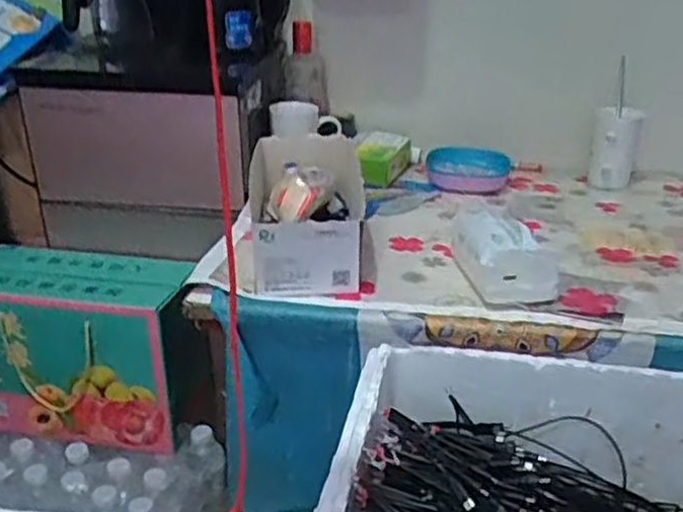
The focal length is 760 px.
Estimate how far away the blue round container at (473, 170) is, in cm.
126.6
